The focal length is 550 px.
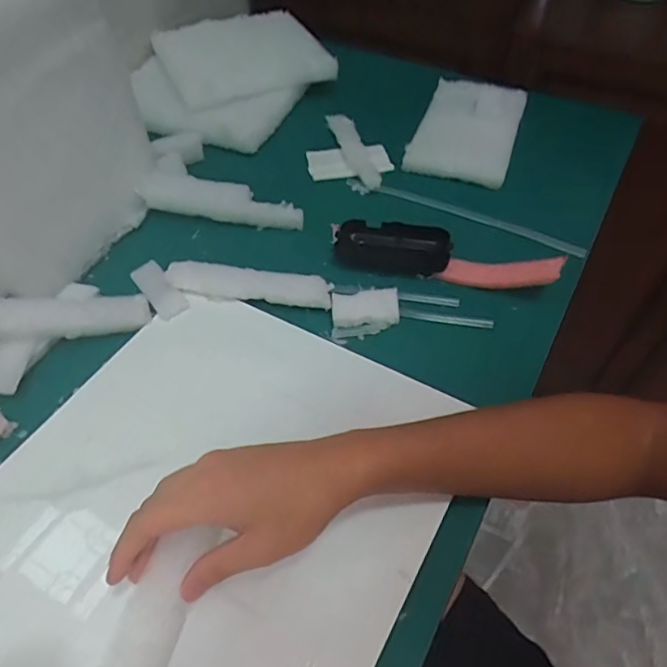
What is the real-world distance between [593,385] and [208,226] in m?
0.823

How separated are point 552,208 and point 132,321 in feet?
2.934

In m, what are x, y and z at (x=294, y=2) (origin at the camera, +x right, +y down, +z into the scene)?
(-0.064, -0.551, 0.907)

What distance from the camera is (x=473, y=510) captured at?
382 mm

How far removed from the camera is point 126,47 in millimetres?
735

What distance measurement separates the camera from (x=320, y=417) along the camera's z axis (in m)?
0.436

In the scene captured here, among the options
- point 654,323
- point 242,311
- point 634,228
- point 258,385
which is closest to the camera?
point 258,385

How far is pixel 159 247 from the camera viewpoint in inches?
22.11

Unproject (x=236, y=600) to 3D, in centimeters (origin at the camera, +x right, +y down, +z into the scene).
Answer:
(-6.1, 16.7, 34.2)

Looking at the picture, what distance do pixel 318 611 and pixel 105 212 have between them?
41.7 centimetres

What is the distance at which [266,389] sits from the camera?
17.38 inches

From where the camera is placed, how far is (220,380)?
44.9 cm

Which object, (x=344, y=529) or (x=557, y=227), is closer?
(x=344, y=529)

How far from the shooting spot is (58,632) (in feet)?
1.106

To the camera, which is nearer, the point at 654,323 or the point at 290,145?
the point at 290,145

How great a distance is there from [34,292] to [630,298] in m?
0.902

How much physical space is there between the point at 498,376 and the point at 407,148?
299mm

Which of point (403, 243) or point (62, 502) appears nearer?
point (62, 502)

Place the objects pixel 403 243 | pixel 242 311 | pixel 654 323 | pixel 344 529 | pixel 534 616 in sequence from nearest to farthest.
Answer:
pixel 344 529 < pixel 242 311 < pixel 403 243 < pixel 654 323 < pixel 534 616

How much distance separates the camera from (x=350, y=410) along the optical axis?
1.434ft

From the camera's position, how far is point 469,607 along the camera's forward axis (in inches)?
18.58

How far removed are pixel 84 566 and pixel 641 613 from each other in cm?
108.8

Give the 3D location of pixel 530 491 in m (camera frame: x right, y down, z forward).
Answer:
(0.135, 0.109, 0.375)
